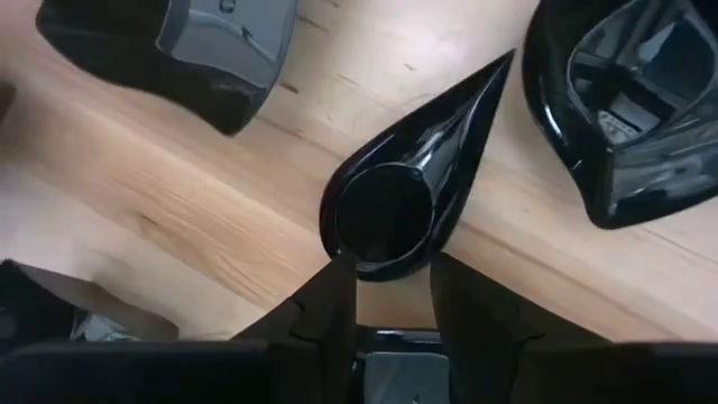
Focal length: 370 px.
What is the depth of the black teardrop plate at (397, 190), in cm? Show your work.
Physical size ≈ 3.6 cm
Edges: (393, 125), (466, 198)
Size in pixels = sqrt((466 - 393)^2 + (198 - 125)^2) = 103 px
Depth = focal length * physical size / size in pixels = 370 * 3.6 / 103 = 12.9 cm
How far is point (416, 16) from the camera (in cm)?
13.9
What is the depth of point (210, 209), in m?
0.161
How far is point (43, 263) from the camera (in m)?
0.178
